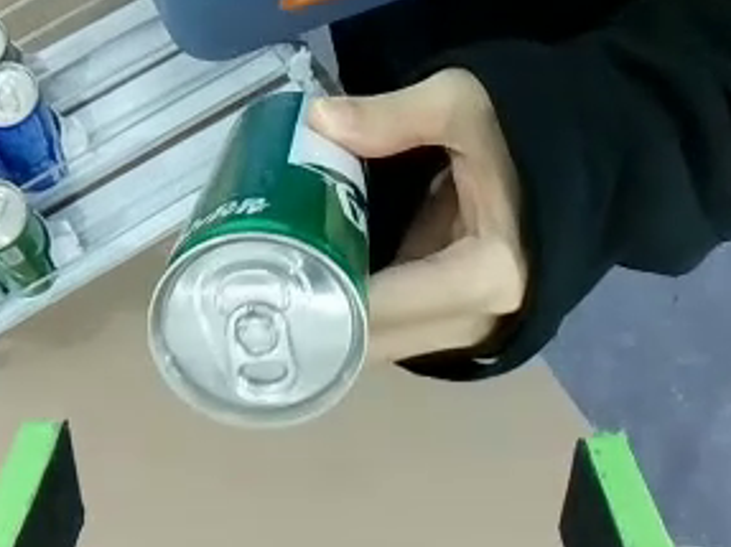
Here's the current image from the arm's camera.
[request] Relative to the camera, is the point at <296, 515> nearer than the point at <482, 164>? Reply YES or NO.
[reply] NO
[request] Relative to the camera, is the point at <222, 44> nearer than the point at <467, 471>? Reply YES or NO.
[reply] YES
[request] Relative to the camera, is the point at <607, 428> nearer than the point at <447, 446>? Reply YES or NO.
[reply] NO
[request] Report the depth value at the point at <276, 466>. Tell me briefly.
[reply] 70.0 cm or so.
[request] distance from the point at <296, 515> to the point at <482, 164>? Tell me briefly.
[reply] Around 42.7 cm.
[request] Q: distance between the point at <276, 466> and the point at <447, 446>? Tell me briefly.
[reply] approx 13.6 cm
